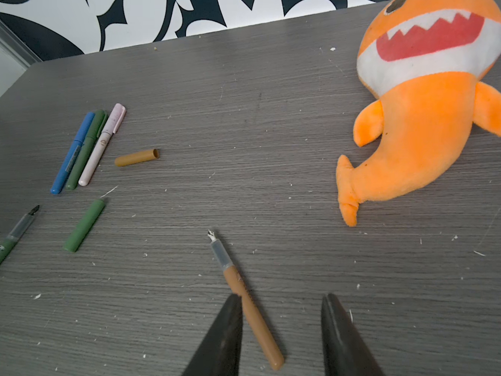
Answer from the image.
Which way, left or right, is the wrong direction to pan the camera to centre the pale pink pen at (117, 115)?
right
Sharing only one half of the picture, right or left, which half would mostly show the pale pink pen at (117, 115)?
left
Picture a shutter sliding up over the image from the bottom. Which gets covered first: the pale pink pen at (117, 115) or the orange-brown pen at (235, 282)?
the orange-brown pen
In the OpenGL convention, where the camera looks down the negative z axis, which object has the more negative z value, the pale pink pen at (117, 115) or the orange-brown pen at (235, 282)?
the pale pink pen
